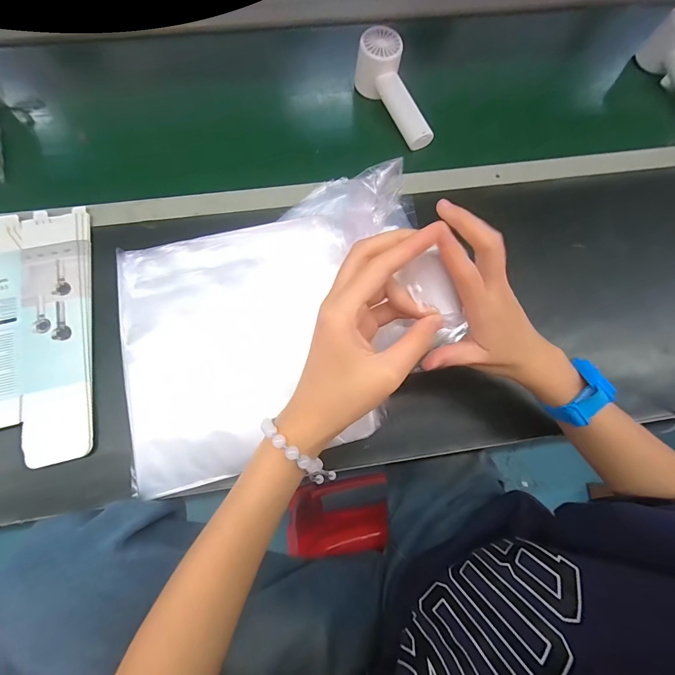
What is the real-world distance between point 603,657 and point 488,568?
0.105m

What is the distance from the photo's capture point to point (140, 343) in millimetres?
340

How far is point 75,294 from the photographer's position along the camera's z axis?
36.8 cm

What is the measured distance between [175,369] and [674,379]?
0.539 m

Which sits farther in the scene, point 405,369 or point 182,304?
point 182,304

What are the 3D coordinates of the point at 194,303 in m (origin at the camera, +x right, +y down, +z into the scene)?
(-0.146, -0.035, 0.348)

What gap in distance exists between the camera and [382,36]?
1.402 ft

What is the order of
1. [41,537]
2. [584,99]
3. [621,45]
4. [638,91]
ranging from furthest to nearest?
1. [584,99]
2. [621,45]
3. [638,91]
4. [41,537]

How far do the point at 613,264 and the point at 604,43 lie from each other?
0.714m

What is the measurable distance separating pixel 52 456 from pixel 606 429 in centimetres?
51.7

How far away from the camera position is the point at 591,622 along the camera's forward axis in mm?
221

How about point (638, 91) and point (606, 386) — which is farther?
point (638, 91)

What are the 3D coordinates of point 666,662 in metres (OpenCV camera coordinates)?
(0.168, 0.166, 0.174)

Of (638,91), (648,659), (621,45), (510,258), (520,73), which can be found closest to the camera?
(648,659)

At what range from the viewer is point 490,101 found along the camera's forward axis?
101.1cm

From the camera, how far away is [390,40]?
1.405 ft

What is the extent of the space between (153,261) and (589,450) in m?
0.483

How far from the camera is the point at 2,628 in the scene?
21.8cm

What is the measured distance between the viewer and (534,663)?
0.749 feet

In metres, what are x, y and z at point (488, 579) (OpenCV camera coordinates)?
(0.131, 0.210, 0.295)

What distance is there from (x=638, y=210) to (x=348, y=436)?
1.514 feet

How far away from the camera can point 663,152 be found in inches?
17.97

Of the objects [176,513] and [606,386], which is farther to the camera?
[176,513]
